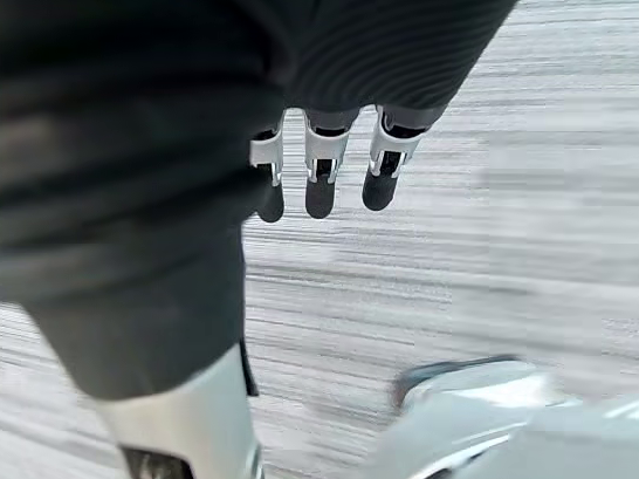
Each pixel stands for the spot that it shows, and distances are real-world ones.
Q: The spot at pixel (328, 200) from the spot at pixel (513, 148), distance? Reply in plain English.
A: The 3D distance between the spot at pixel (328, 200) and the spot at pixel (513, 148) comes to 0.473 m.
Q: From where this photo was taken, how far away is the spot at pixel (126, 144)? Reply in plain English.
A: The z-distance from the camera to the spot at pixel (126, 144) is 0.045 m.
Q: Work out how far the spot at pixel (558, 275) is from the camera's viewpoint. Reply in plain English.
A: Relative to the camera, the spot at pixel (558, 275) sits at a depth of 0.527 m.
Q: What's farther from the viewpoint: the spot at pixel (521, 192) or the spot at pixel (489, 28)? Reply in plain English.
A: As for the spot at pixel (521, 192) and the spot at pixel (489, 28), the farther away is the spot at pixel (521, 192).
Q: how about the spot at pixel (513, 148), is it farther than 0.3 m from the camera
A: Yes
